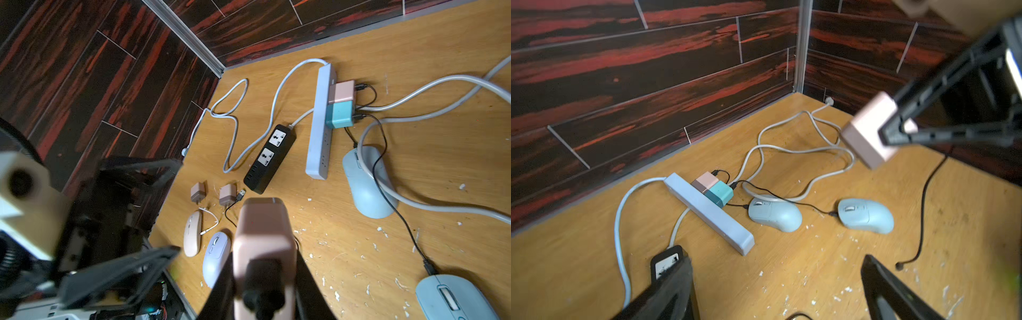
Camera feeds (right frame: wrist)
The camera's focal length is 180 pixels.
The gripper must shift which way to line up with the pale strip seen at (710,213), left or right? left
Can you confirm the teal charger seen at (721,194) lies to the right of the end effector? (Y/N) N
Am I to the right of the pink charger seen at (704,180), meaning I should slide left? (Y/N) Y
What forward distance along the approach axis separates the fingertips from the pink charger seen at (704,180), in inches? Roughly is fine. 10 inches
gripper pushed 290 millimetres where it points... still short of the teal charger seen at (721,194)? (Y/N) N
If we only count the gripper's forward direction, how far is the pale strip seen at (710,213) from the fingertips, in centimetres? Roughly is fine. 19 centimetres
